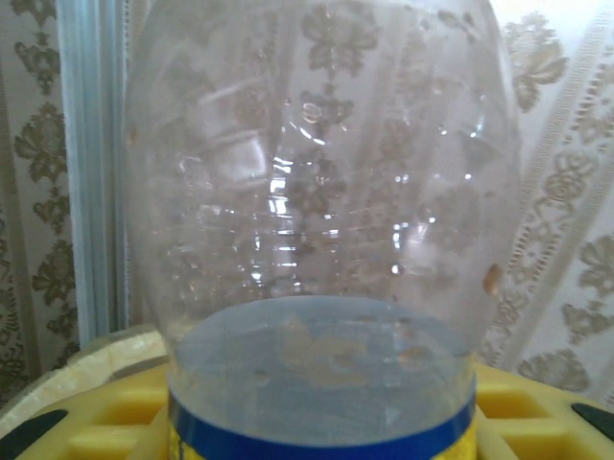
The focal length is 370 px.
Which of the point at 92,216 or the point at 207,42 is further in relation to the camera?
the point at 92,216

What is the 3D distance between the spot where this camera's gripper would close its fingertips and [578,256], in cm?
33.3

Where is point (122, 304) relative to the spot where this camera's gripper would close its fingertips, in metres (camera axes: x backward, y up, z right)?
(-0.367, -0.057, -0.235)

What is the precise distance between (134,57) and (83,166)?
11.7cm

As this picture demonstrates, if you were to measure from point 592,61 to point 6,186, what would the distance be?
0.474 meters

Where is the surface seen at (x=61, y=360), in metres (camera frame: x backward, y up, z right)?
(-0.427, -0.150, -0.287)

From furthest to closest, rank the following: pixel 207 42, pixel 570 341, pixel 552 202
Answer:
pixel 570 341, pixel 552 202, pixel 207 42

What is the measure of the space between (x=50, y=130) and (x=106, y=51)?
0.089m

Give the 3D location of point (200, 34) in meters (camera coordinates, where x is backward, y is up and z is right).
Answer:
(-0.196, 0.104, -0.058)

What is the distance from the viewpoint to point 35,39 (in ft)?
0.986

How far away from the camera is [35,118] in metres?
0.318

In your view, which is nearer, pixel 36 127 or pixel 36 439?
pixel 36 439

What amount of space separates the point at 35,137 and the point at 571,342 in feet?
1.737

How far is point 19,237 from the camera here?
33.3 centimetres

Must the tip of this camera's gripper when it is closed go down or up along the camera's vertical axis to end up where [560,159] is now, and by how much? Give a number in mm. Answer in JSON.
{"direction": "up", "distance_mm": 93}

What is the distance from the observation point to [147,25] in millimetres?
339

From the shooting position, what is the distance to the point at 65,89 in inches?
13.23

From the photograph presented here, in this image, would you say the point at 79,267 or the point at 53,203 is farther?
the point at 79,267

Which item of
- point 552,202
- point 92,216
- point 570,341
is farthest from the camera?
point 92,216

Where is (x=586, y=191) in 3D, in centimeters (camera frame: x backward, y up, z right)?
(-30.8, 3.3, 23.0)

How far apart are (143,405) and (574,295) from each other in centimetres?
38.6

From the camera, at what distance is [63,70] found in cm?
33.0

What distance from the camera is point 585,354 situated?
0.359 m

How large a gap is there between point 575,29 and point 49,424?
365 millimetres

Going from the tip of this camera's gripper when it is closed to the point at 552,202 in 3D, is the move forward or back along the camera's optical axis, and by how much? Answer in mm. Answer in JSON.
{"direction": "forward", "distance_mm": 223}

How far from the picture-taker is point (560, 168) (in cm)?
30.6

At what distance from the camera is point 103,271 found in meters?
0.425
